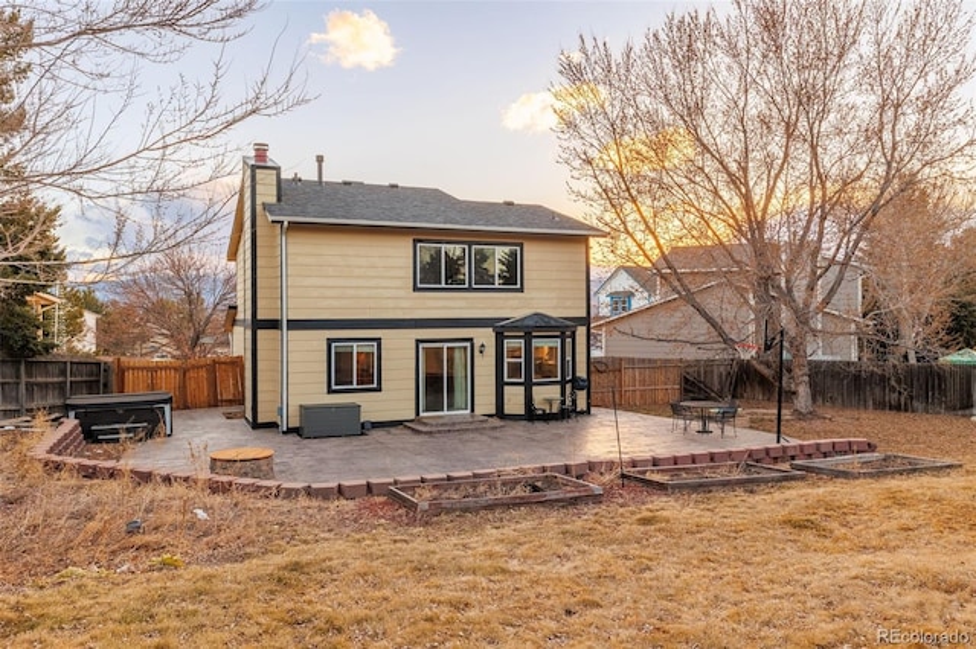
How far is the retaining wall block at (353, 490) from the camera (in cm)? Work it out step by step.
Edge pixels: (339, 490), (367, 487)
Physical span: about 37.0 cm
Span in pixels = sqrt((367 - 339)^2 + (490 - 487)^2) = 28 px
Focal length: about 670 px
Distance from the camera = focal length * physical span / span in pixels = 670 * 37.0 / 28 = 885.4 cm
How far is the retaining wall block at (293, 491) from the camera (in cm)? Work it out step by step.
Edge pixels: (278, 490), (307, 490)
Physical span: about 36.8 cm
Span in pixels = 307 - 278 = 29 px
Distance from the camera = focal length * physical span / span in pixels = 670 * 36.8 / 29 = 850.2 cm
